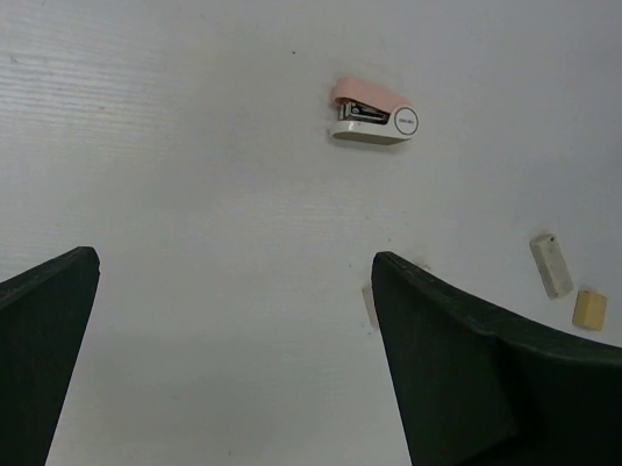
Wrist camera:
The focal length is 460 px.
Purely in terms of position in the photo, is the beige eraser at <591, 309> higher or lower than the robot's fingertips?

Lower.

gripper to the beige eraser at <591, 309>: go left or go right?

Right.

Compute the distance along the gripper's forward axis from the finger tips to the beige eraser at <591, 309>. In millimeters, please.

105 mm.

